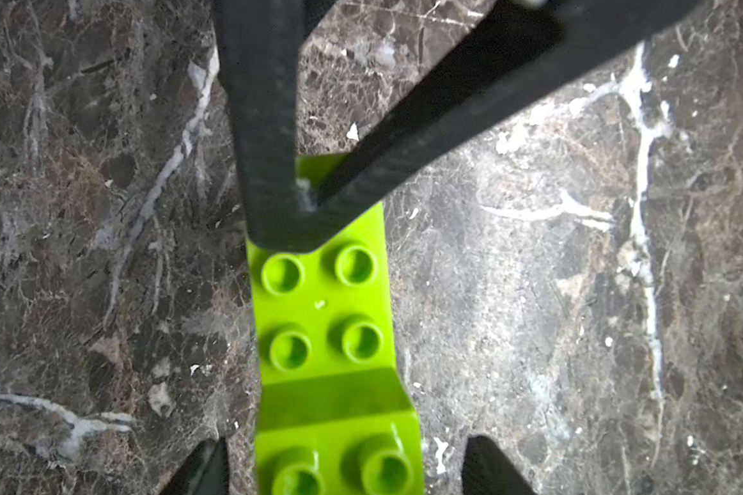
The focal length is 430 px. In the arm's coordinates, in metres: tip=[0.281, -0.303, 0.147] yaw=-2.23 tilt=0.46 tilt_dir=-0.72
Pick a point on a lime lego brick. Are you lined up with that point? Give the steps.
Lime lego brick: pixel (338, 429)
Spot straight below the gripper: (339, 455)
Error right in the picture: about 0.000 m
Error up in the picture: about 0.010 m
Picture right, in the arm's axes = (cos(yaw), sin(yaw)) = (cos(-2.23), sin(-2.23)) = (-0.612, -0.790)
Picture up, in the arm's axes = (-sin(yaw), cos(yaw)) = (0.790, -0.612)
Move = error right * picture right + error up * picture up = 0.000 * (-0.612, -0.790) + 0.010 * (0.790, -0.612) = (0.008, -0.006) m
New position = tip + move = (0.281, -0.303) + (0.008, -0.006) = (0.289, -0.309) m
Distance to move = sqrt(0.008^2 + (-0.006)^2) = 0.010 m
Lined up (within 0.02 m)? 0.010 < 0.02, so yes
